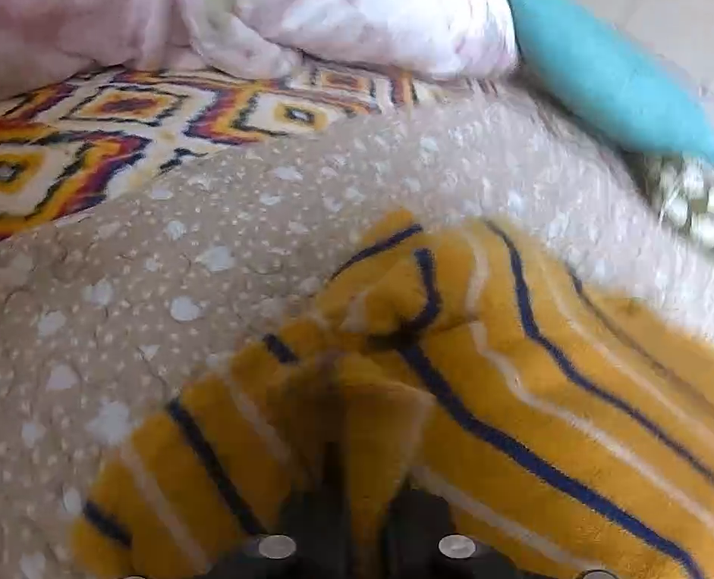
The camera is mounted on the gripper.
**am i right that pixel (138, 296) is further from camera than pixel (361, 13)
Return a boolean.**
false

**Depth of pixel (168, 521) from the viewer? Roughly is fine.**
About 109 millimetres from the camera.

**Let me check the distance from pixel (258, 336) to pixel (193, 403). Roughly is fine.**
My estimate is 58 millimetres.

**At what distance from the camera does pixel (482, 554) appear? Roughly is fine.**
About 70 millimetres.

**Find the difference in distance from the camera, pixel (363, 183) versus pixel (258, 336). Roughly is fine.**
118 millimetres farther.

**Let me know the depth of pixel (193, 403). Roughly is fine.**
It's 135 millimetres away.

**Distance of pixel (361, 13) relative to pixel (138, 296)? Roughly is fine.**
Best guess: 357 millimetres.

